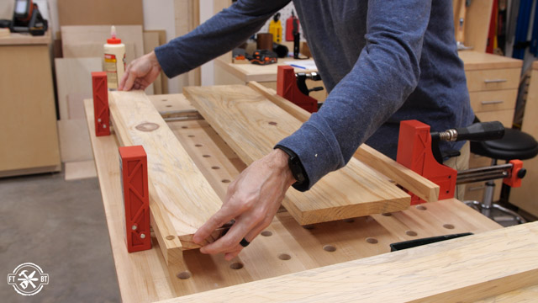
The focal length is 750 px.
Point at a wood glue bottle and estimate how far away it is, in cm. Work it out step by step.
Pixel: (114, 60)
Opposite edges: (113, 89), (114, 26)
Size in the image = √((114 - 113)² + (89 - 26)²) = 63 px
Physical size ≈ 16.0 cm
Distance from the camera = focal length × physical size / size in the image = 750 × 16.0 / 63 = 190.5 cm
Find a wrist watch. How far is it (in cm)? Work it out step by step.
Pixel: (294, 165)
Opposite edges: (280, 145), (303, 182)
Size in the image = √((303 - 280)² + (182 - 145)²) = 44 px
Physical size ≈ 6.6 cm
Distance from the camera = focal length × physical size / size in the image = 750 × 6.6 / 44 = 112.5 cm
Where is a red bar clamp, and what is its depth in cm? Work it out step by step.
Pixel: (135, 198)
Opposite edges: (132, 146), (139, 251)
Size in the image = √((139 - 132)² + (251 - 146)²) = 105 px
Physical size ≈ 16.7 cm
Distance from the camera = focal length × physical size / size in the image = 750 × 16.7 / 105 = 119.3 cm
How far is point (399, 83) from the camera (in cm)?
120.0
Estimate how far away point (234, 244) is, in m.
1.13
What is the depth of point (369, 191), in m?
1.29
